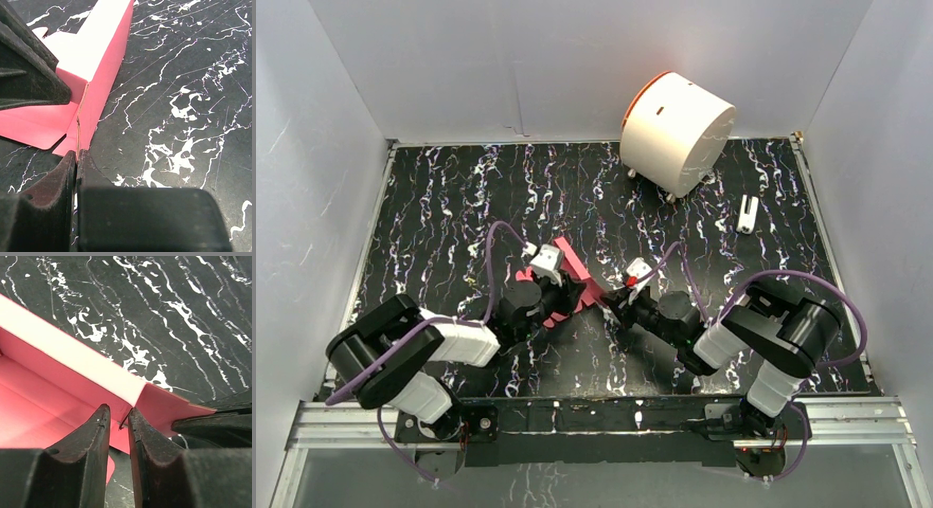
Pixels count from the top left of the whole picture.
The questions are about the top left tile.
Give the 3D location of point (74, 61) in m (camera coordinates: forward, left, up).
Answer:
(0.142, 0.033, 0.041)

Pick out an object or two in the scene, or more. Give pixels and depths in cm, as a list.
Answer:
- box (97, 52): 15.1 cm

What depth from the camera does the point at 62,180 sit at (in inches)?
3.48

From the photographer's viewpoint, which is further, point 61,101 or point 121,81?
point 121,81

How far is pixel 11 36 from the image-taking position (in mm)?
111

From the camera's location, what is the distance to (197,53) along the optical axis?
0.282 metres

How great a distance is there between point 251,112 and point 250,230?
0.369ft

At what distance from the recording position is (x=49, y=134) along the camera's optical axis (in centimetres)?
20.4

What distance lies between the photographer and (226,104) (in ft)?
0.808

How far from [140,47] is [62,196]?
240 millimetres

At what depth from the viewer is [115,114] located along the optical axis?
22.8 cm

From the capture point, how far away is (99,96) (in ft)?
0.612

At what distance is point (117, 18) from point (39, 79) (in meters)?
0.083

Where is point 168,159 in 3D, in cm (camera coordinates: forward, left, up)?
(20.9, -3.6, -2.9)

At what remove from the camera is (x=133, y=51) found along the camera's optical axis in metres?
0.276

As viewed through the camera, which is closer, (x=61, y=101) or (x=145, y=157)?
(x=61, y=101)

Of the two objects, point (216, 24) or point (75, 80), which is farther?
point (216, 24)

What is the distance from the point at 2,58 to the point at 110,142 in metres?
0.122
